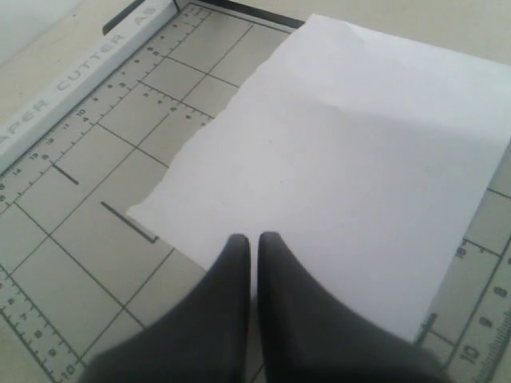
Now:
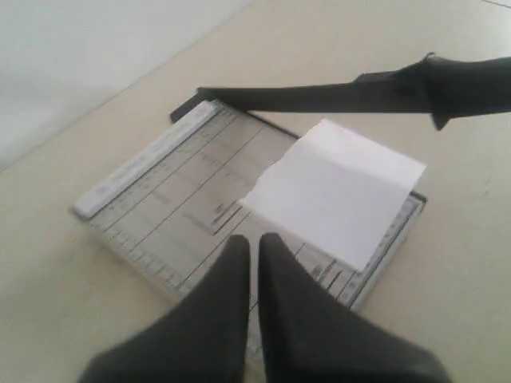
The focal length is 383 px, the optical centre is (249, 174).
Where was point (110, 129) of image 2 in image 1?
[34, 76]
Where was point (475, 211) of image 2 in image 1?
out of view
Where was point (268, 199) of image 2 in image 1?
[265, 156]
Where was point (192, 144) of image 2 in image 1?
[129, 72]
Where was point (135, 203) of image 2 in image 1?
[21, 189]
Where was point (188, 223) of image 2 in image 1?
[109, 219]
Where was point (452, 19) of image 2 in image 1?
out of view
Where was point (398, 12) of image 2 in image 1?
out of view
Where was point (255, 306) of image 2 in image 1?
on the gripper
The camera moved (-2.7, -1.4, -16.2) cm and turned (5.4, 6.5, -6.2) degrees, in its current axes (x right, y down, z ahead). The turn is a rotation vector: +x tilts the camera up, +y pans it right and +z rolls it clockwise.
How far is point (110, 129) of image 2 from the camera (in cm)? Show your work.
Match in image 1: (34, 76)
Lens distortion: small
Without the rotation = (34, 76) rotated by (-5.4, -6.5, 6.2) degrees = (-10, 82)
Parallax in x = -10 - 110 = -120 px
Pixels from centre = -10 - 249 = -259 px
Depth = (focal length × move right - pixels from centre × move ahead) / parallax = (383 × (-2.7) - (-259) × (-16.2)) / (-120) = (-1034.1 - 4195.8) / (-120) = -5229.9 / (-120) = 43.6 cm
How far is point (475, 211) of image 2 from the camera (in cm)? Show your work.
Match in image 1: out of view, so can't triangulate
Depth ≈ 34.2 cm
